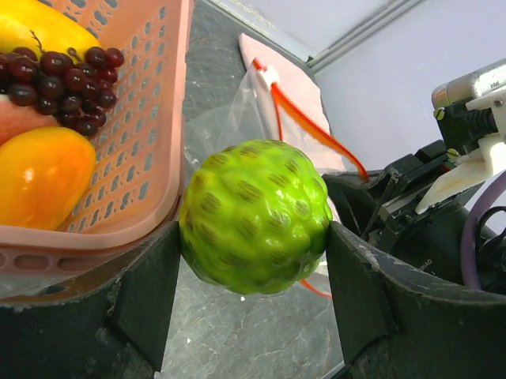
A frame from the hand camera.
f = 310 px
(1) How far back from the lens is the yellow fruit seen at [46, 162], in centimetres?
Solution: ~22.8 centimetres
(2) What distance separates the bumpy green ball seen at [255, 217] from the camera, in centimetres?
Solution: ~11.6 centimetres
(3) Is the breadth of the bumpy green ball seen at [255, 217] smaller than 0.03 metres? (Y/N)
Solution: N
